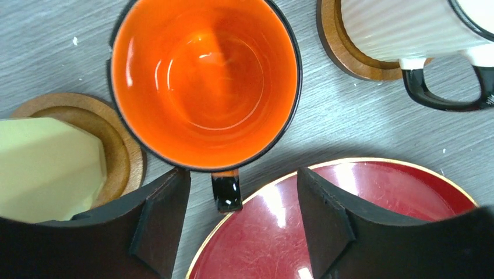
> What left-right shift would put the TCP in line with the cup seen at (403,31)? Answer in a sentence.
Compared with the fingertips, the cup seen at (403,31) sits off to the side by 88 millimeters right.
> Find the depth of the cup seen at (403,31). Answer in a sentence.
The z-distance from the camera to the cup seen at (403,31) is 136 millimeters.
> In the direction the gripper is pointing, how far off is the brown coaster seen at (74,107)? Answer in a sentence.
The gripper's remaining advance to be level with the brown coaster seen at (74,107) is 60 millimeters.
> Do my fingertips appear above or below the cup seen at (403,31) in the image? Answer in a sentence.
In the image, the fingertips are below the cup seen at (403,31).
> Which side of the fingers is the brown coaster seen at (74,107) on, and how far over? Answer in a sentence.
Laterally, the brown coaster seen at (74,107) lies away from the gripper tips by 129 millimeters left.
